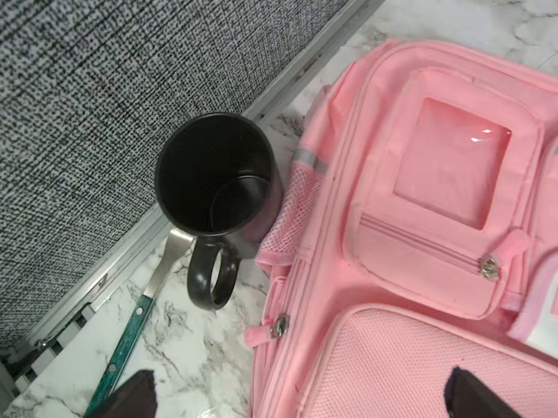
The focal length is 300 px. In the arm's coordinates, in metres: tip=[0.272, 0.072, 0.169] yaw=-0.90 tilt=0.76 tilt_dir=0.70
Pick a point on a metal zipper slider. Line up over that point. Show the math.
Metal zipper slider: at (277, 326)
Spot straight below the gripper: (296, 347)
Gap right in the picture ≈ -0.012 m
Gap up in the picture ≈ 0.011 m
Picture right, in the arm's axes = (cos(yaw), sin(yaw)) = (cos(-0.90), sin(-0.90)) = (0.622, -0.783)
Picture up, in the arm's axes = (-sin(yaw), cos(yaw)) = (0.783, 0.622)
Move = gap right · picture right + gap up · picture up = -0.012 · (0.622, -0.783) + 0.011 · (0.783, 0.622) = (0.001, 0.016) m
New position = tip + move = (0.272, 0.072) + (0.001, 0.016) = (0.273, 0.088) m
Length of the move = √(0.001² + 0.016²) = 0.016 m
Lined up before the move (within 0.02 m)? 0.016 < 0.02, so yes
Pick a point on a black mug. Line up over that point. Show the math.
Black mug: at (215, 177)
Spot straight below the gripper: (296, 347)
Gap right in the picture ≈ -0.068 m
Gap up in the picture ≈ 0.120 m
Picture right, in the arm's axes = (cos(yaw), sin(yaw)) = (cos(-0.90), sin(-0.90)) = (0.622, -0.783)
Picture up, in the arm's axes = (-sin(yaw), cos(yaw)) = (0.783, 0.622)
Move = gap right · picture right + gap up · picture up = -0.068 · (0.622, -0.783) + 0.120 · (0.783, 0.622) = (0.052, 0.128) m
New position = tip + move = (0.272, 0.072) + (0.052, 0.128) = (0.324, 0.200) m
Length of the move = √(0.052² + 0.128²) = 0.138 m
Lined up before the move (within 0.02 m)? 0.138 ≥ 0.02, so no
